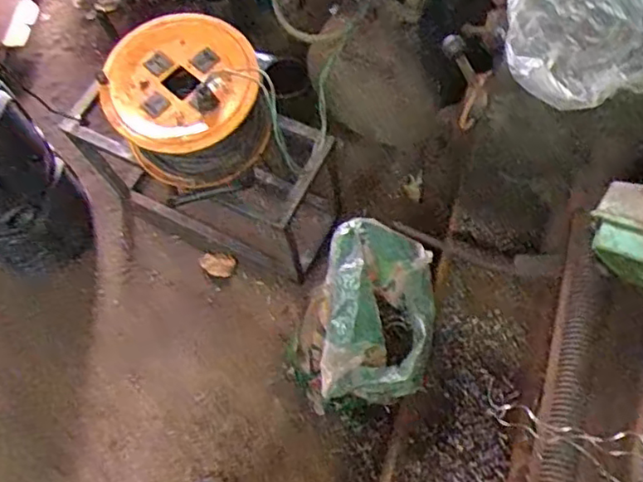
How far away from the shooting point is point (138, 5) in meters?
1.763

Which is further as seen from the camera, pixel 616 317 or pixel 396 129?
pixel 396 129

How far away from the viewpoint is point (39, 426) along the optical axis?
4.675ft

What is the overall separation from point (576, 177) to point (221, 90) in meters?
0.590

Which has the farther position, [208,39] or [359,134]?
[359,134]

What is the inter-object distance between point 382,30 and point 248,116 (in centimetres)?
33.0

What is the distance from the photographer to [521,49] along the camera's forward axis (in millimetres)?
760

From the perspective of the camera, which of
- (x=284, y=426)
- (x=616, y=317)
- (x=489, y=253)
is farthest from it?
(x=284, y=426)

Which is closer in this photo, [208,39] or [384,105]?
[208,39]

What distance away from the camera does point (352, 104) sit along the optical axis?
1387mm

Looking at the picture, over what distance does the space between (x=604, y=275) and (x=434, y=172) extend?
83.4cm

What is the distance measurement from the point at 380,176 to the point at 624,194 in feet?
3.244

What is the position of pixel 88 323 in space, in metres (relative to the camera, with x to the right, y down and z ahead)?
(-0.544, 0.191, 1.501)

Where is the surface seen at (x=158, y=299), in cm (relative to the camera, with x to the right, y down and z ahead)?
(-37.9, 13.5, 149.7)

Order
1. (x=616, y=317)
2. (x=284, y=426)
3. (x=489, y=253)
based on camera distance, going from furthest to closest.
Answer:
(x=284, y=426)
(x=489, y=253)
(x=616, y=317)

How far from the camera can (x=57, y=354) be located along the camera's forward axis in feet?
4.854

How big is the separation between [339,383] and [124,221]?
77.5 centimetres

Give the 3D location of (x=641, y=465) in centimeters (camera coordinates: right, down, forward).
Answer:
(32.8, 23.0, 64.9)

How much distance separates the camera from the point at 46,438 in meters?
1.413

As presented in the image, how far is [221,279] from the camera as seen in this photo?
1.484 meters

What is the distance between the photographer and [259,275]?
4.791 feet

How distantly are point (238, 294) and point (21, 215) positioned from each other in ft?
1.579

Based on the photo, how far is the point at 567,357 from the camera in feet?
2.530
